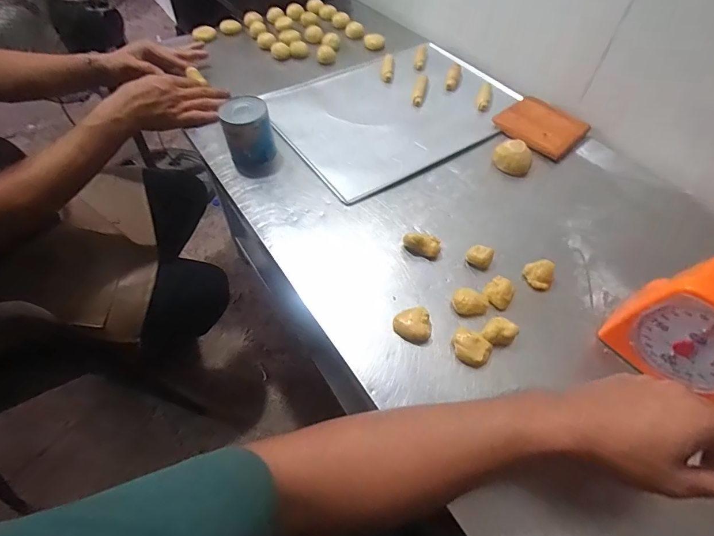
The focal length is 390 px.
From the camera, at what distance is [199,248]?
4.768 ft

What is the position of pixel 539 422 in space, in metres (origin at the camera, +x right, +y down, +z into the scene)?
(0.144, 0.121, 0.315)

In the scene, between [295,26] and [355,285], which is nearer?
[355,285]

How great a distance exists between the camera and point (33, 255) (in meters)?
0.74

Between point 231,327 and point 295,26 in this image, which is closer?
point 295,26

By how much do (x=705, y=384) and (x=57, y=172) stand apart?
35.41 inches

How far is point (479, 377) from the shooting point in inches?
16.81

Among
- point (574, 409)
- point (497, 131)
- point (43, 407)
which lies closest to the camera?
point (574, 409)

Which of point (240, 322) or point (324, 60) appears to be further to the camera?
point (240, 322)

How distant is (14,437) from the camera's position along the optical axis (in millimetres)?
1140

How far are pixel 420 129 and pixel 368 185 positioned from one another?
0.18 metres

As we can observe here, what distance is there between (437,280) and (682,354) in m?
0.26

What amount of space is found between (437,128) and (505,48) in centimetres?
26.5

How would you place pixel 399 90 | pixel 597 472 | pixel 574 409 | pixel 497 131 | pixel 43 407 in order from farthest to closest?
pixel 43 407 > pixel 399 90 > pixel 497 131 > pixel 597 472 > pixel 574 409

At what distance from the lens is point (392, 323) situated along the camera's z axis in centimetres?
45.6

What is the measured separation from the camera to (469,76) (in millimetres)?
803

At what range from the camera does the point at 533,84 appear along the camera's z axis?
2.456ft

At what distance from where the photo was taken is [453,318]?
1.531 feet

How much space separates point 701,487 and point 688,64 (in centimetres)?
61.4

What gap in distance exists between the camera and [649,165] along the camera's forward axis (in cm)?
64.9

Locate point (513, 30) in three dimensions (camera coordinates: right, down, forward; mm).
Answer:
(308, -469, 739)

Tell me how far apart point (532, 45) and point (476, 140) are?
0.813ft

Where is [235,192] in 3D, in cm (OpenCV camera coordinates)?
(-18.4, -11.6, 58.6)
